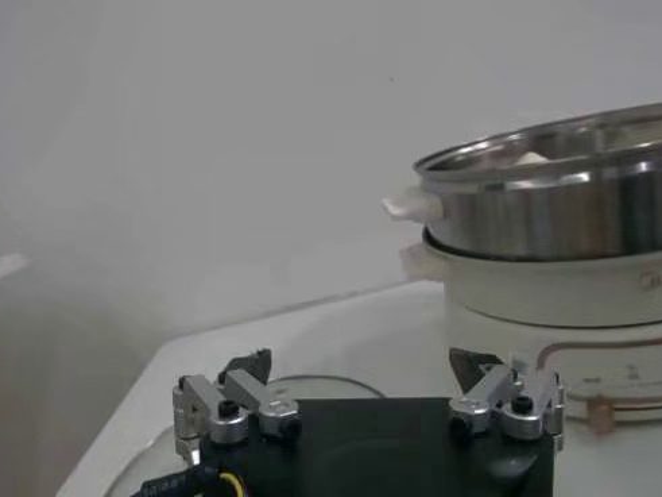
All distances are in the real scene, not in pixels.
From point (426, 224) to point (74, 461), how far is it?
0.79 m

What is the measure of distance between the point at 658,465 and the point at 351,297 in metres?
0.48

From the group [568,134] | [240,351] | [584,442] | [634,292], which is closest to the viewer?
[634,292]

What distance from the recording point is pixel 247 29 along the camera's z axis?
0.64m

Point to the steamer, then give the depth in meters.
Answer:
[597, 270], 0.304 meters

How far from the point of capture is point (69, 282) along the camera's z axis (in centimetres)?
72.3

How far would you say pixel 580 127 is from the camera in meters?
0.50

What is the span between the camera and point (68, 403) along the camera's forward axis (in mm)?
778

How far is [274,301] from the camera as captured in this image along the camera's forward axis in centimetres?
74.8

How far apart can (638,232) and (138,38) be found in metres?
0.66

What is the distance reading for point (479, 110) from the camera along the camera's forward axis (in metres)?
0.69

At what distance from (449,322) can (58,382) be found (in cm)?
69.4

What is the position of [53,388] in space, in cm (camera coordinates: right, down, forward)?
(-48.2, 24.2, 76.8)

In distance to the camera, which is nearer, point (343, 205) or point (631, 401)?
point (631, 401)

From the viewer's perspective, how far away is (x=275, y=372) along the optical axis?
0.56 m

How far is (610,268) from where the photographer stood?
301mm

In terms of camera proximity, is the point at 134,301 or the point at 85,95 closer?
the point at 85,95

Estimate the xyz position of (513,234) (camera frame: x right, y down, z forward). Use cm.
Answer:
(13.6, -1.1, 32.8)
